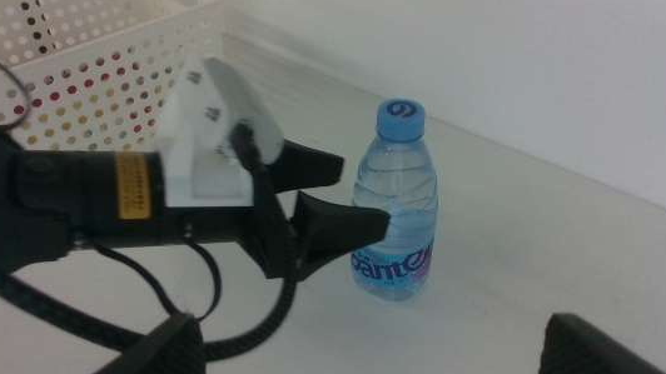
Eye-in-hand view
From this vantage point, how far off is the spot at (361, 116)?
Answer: Somewhere near 66.8 centimetres.
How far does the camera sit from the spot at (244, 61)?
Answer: Around 77.5 centimetres.
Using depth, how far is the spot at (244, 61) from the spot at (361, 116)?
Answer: Around 20.5 centimetres, point to point.
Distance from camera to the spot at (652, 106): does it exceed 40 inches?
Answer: no
